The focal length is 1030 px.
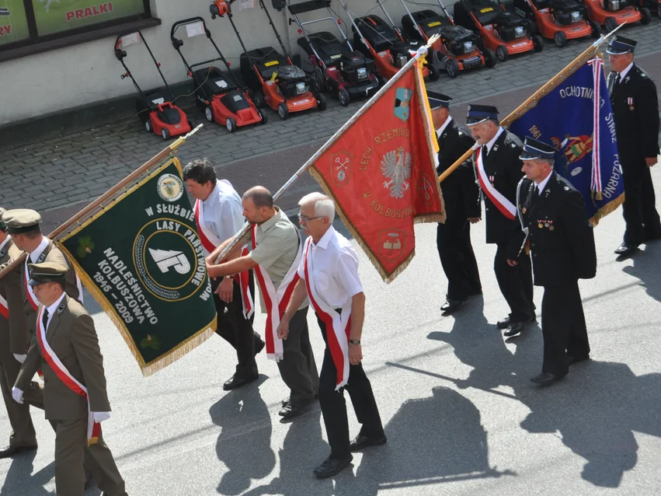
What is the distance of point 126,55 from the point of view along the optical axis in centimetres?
1475

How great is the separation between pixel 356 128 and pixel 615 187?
97.9 inches

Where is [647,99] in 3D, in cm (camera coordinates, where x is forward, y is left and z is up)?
(934, -286, 134)

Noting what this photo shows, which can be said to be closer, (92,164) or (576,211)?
(576,211)

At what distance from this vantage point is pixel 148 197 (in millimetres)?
6857

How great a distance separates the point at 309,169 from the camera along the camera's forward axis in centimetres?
711

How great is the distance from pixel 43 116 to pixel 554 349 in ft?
30.3

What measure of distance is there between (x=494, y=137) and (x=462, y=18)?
8676 mm

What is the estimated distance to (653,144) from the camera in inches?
369

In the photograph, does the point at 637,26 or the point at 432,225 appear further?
the point at 637,26

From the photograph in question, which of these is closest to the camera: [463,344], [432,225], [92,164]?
[463,344]

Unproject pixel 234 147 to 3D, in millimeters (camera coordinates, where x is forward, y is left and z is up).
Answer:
(13559, 1256, 1322)

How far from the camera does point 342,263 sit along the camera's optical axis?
21.2 feet

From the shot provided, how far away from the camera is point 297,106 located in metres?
14.4

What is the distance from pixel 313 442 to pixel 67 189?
677 cm

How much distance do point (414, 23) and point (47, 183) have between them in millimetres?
6249

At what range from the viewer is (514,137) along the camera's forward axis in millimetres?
8294

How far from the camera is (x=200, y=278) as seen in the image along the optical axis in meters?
7.10

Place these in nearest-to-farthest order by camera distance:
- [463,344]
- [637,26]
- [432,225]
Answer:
[463,344] → [432,225] → [637,26]

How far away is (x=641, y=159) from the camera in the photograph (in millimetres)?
9517

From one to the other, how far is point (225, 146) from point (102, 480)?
7705 mm

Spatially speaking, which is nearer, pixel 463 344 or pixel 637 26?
pixel 463 344

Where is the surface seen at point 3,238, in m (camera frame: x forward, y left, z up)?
(7.11, 2.26, 0.07)
